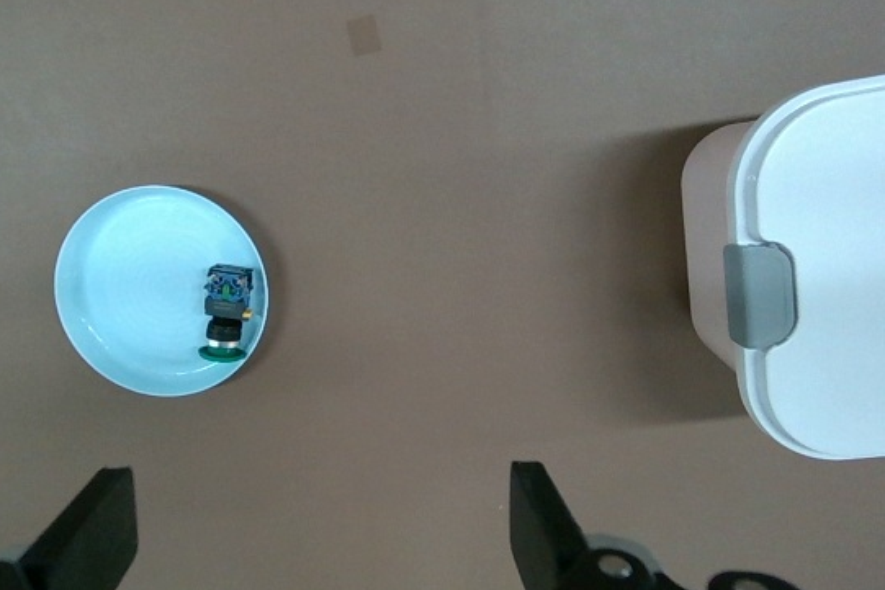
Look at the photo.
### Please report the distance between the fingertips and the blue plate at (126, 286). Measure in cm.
43.7

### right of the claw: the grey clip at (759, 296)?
yes

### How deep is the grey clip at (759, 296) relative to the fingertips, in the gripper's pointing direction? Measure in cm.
21.7

